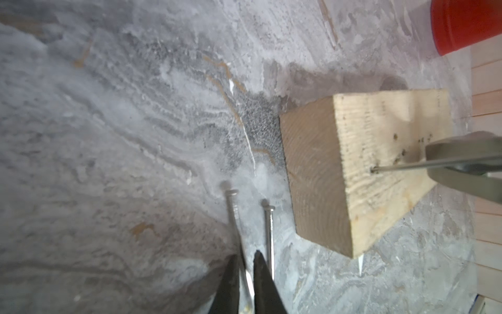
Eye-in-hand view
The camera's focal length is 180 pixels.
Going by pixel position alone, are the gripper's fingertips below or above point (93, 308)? above
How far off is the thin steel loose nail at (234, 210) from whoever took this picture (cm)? 9.8
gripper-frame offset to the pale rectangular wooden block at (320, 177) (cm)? right: 3.9, up: 3.8 and forward: 1.8
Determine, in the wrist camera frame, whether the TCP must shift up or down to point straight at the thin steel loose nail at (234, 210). up
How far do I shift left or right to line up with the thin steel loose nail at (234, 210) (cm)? left: 0.7
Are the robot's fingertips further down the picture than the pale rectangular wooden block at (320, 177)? yes
